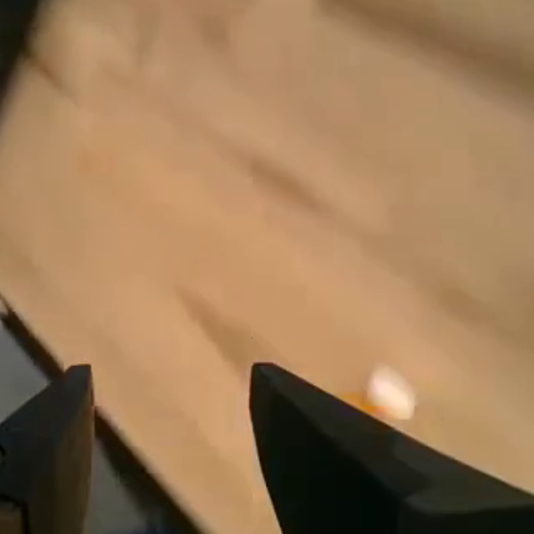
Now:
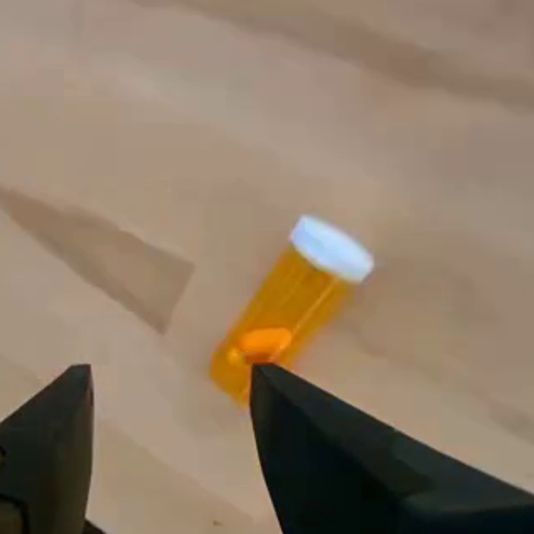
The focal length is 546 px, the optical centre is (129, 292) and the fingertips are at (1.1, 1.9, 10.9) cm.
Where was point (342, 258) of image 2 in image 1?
[395, 403]
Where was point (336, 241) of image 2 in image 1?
[392, 391]
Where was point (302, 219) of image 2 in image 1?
[377, 370]
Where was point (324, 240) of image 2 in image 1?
[386, 389]
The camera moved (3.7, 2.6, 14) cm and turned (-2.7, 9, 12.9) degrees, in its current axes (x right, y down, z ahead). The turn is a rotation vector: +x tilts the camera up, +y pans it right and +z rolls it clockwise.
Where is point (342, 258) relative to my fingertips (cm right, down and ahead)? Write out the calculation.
Same point in image 1: (395, 403)
Lens distortion: small
With the camera's turn undone = (395, 403) rotated by (2.7, -9, -12.9) degrees = (309, 322)
Parallax in y = 322 - 258 = 64 px
Pixels from centre = 322 - 292 = 30 px
Depth = (focal length * move down - pixels from centre * move ahead) / parallax = (546 * 2.6 - 30 * 14) / 64 = (1419.6 - 420) / 64 = 999.6 / 64 = 15.6 cm
Right of the camera = (x - centre x) * depth / focal length = (342 - 129) * 15.6 / 546 = 6.1 cm
Down from the camera = (y - centre y) * depth / focal length = (258 - 292) * 15.6 / 546 = -1.0 cm
From the fingertips = (right, down, depth) - fingertips = (6.1, -1.0, 15.6) - (1.1, 1.9, 10.9) = (5.0, -2.9, 4.7) cm
Would the fingertips close on that exact spot? no
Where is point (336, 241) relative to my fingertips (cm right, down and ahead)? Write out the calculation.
Same point in image 1: (392, 391)
Lens distortion: small
With the camera's turn undone = (392, 391) rotated by (2.7, -9, -12.9) degrees = (304, 312)
Parallax in y = 312 - 241 = 71 px
Pixels from centre = 312 - 292 = 20 px
Depth = (focal length * move down - pixels from centre * move ahead) / parallax = (546 * 2.6 - 20 * 14) / 71 = (1419.6 - 280) / 71 = 1139.6 / 71 = 16.1 cm
Right of the camera = (x - centre x) * depth / focal length = (336 - 129) * 16.1 / 546 = 6.1 cm
Down from the camera = (y - centre y) * depth / focal length = (241 - 292) * 16.1 / 546 = -1.5 cm
From the fingertips = (right, down, depth) - fingertips = (6.1, -1.5, 16.1) - (1.1, 1.9, 10.9) = (5.0, -3.4, 5.2) cm
Would the fingertips close on that exact spot? no
